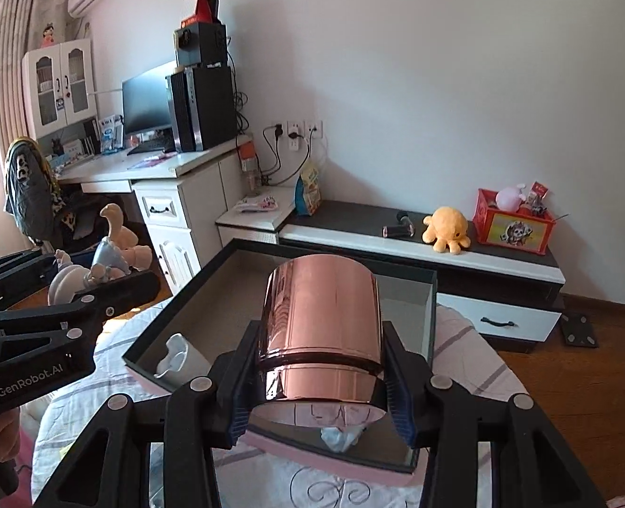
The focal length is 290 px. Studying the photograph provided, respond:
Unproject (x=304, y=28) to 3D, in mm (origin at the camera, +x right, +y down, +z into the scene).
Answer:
(-40, -986, 994)

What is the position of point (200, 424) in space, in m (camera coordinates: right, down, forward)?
(-0.029, 0.044, 0.062)

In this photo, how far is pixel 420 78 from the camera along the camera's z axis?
3.177 ft

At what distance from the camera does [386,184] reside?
4.164ft

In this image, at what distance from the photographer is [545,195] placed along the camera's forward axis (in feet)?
3.261

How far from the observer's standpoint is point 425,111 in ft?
3.399

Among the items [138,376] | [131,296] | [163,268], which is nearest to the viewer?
[131,296]

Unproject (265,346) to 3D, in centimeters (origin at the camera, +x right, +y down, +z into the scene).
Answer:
(-1.6, 3.1, 9.3)

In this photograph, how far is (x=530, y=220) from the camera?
904 mm

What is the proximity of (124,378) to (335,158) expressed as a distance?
4.007 ft

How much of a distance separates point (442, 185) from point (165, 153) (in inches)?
50.19

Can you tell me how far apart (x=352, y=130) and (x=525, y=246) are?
89.2 cm

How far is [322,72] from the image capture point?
1.088m

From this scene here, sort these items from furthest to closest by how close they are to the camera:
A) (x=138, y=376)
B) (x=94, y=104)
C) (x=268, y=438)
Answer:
(x=94, y=104) → (x=138, y=376) → (x=268, y=438)

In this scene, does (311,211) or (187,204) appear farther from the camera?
(311,211)

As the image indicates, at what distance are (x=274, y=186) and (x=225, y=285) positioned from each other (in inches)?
43.49

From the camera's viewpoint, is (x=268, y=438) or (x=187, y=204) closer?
(x=268, y=438)

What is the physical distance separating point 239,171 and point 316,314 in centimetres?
133.1

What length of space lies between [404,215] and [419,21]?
851mm

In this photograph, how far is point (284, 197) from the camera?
131.6cm

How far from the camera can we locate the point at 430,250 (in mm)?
1011

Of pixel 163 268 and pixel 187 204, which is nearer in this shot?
pixel 187 204

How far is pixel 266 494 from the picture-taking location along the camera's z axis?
17.8 centimetres
